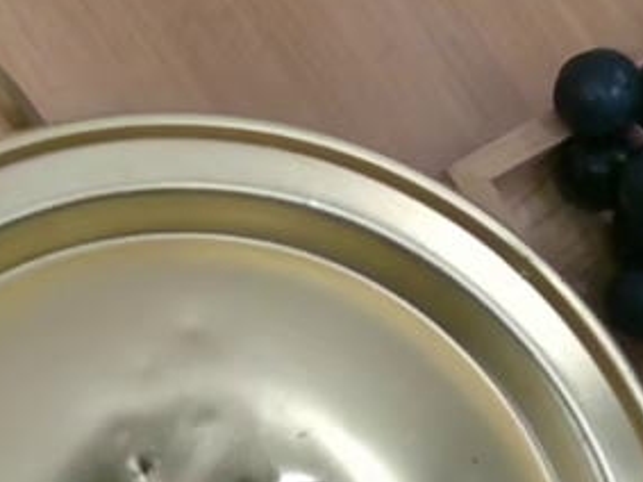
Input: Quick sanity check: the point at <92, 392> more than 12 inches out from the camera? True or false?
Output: false
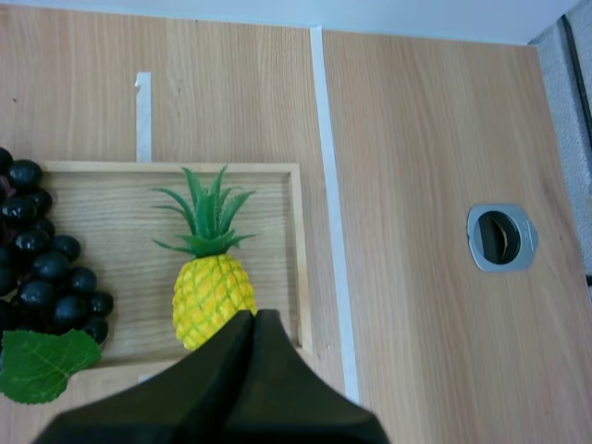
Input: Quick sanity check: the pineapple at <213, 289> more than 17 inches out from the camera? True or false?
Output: false
